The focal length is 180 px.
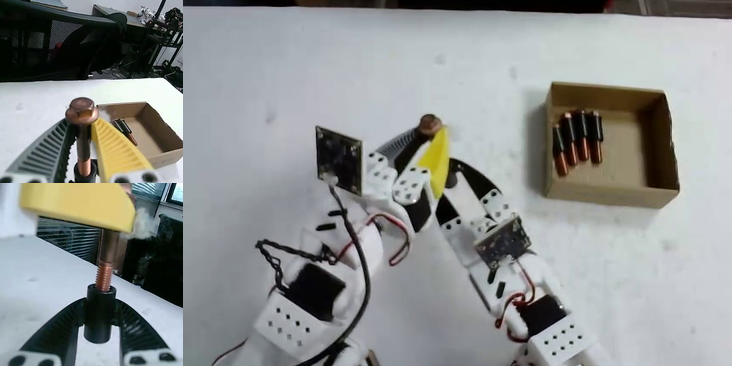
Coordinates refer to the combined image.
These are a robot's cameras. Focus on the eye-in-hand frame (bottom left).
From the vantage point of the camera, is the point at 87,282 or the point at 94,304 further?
the point at 87,282

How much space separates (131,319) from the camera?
0.320 feet

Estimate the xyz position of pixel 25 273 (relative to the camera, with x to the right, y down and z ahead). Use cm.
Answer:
(-14.3, -0.2, 40.5)

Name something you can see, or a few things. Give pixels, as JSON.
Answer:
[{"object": "slatted panel", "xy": [68, 236]}]

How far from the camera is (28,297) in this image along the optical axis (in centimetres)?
33.2

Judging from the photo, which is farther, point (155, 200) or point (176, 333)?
point (155, 200)

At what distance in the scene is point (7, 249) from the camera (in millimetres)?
494

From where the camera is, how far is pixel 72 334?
0.092m

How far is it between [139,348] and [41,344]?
1.73 inches

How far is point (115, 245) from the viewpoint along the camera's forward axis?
0.105 meters

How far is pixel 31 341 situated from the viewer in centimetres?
8.5

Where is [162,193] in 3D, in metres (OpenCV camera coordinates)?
(0.656, -0.753, 1.620)

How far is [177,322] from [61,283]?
0.849ft

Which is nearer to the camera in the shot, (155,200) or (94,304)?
(94,304)

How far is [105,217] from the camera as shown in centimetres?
7.1

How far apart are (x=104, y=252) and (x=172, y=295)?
538 mm

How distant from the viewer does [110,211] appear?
0.239ft

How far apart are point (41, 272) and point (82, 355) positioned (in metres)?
0.232
